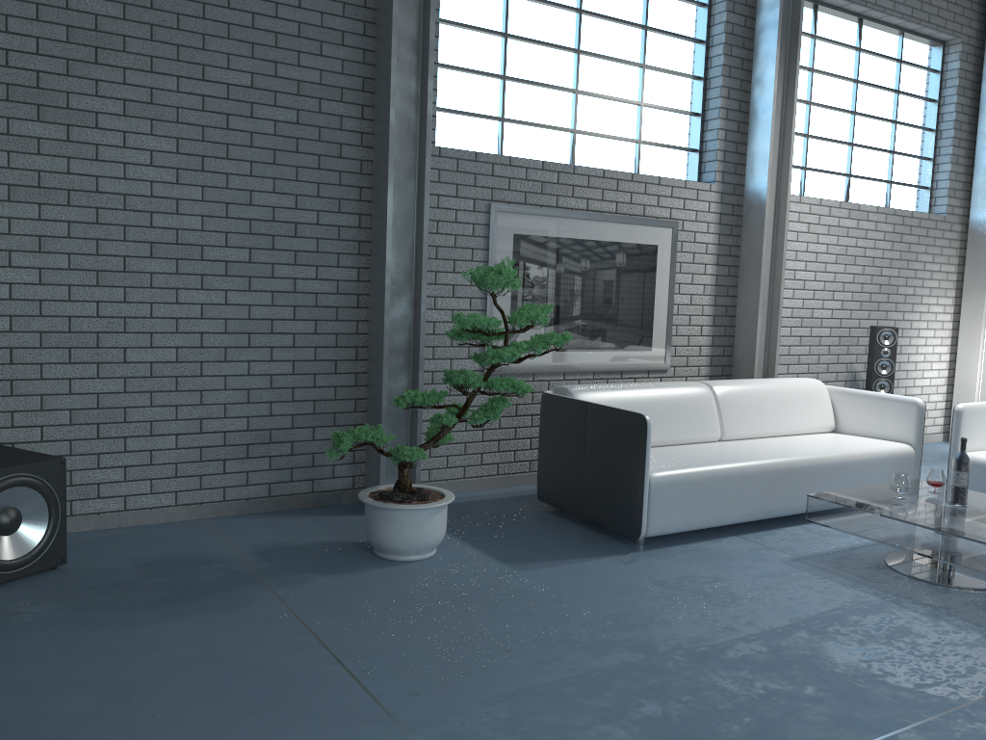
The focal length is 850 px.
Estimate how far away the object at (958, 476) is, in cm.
399.0
